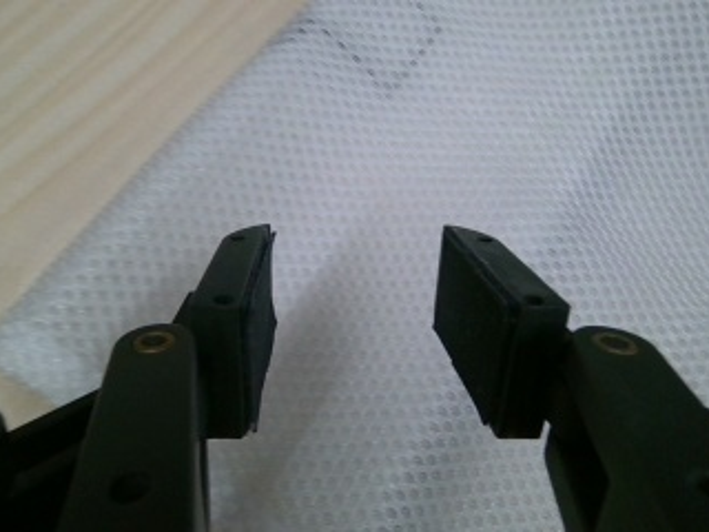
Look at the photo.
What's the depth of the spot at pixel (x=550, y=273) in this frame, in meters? about 0.165 m
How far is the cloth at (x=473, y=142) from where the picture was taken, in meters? about 0.172 m
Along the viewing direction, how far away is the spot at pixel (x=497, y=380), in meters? about 0.081 m
